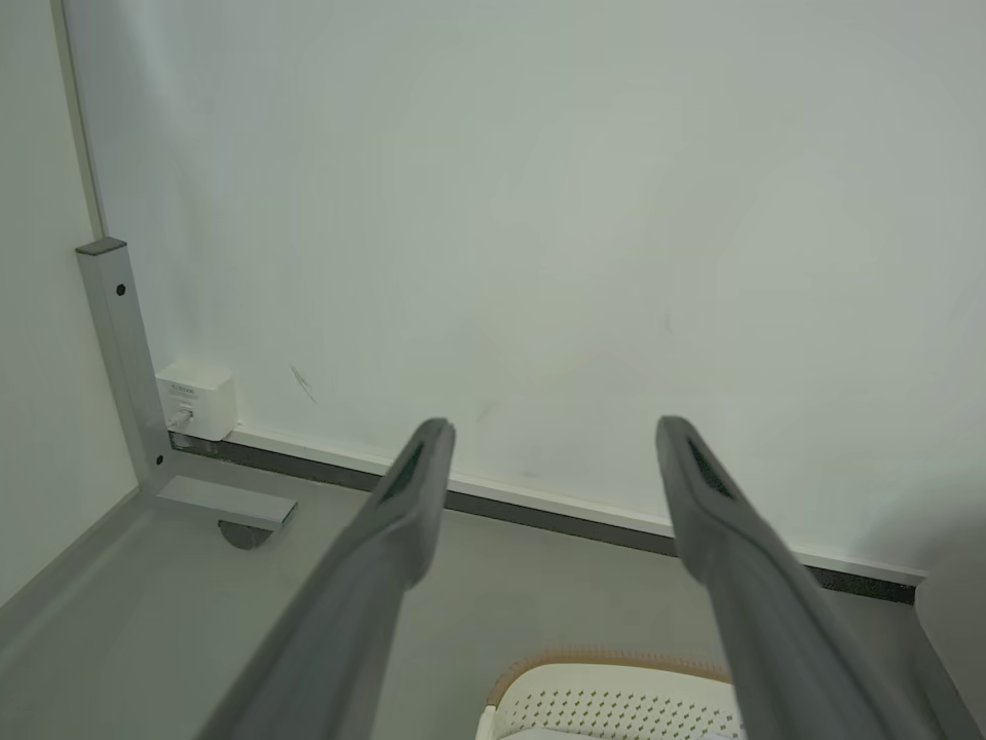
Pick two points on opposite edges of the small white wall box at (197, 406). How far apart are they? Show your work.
True size ≈ 10.8 cm
Endpoints: (197, 363), (197, 437)
Apparent size = 437 − 363 = 74 px
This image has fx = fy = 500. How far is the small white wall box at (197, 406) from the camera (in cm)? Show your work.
Depth = focal length × true size ÷ apparent size = 500 × 10.8 ÷ 74 = 73.0 cm
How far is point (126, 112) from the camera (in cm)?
56.1
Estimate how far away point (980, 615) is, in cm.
55.9
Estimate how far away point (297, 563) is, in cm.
67.0
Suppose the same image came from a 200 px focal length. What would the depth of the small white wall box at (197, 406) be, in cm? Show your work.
Depth = focal length × true size ÷ apparent size = 200 × 10.8 ÷ 74 = 29.2 cm
